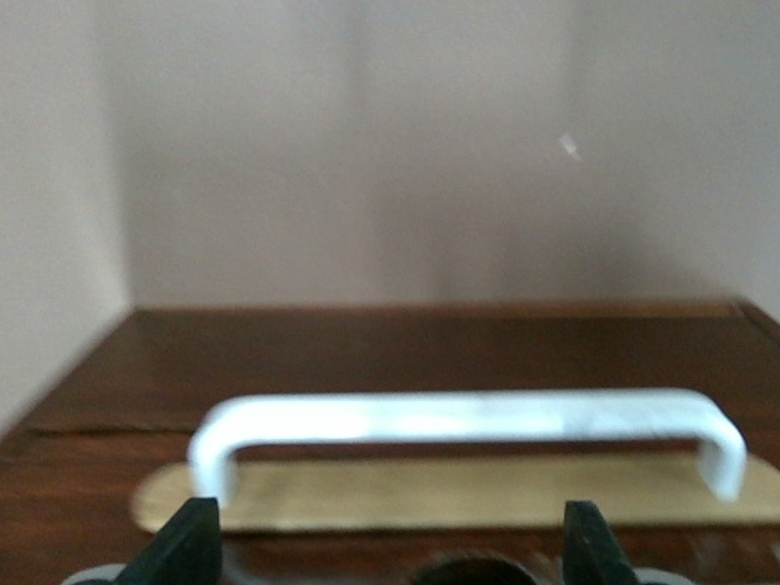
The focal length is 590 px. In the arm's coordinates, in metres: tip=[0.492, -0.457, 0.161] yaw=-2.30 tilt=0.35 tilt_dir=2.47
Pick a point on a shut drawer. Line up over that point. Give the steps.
Shut drawer: at (393, 382)
Where the gripper would land: (393, 492)
Offset right in the image ≈ -0.003 m
Offset up in the image ≈ -0.008 m (as if seen from straight overhead; perspective puts the point's pixel above the landing spot)
Image right, in the arm's axes = (cos(yaw), sin(yaw)) = (cos(-2.30), sin(-2.30)) = (-0.666, -0.746)
Image up, in the arm's axes = (-sin(yaw), cos(yaw)) = (0.746, -0.666)
Move = offset right * image right + offset up * image up = -0.003 * (-0.666, -0.746) + (-0.008) * (0.746, -0.666) = (-0.004, 0.008) m
Target = tip + move = (0.492, -0.457) + (-0.004, 0.008) = (0.488, -0.449) m
Length of the move = sqrt((-0.004)^2 + 0.008^2) = 0.009 m
Lined up before moving (within 0.02 m)? 0.009 < 0.02, so yes
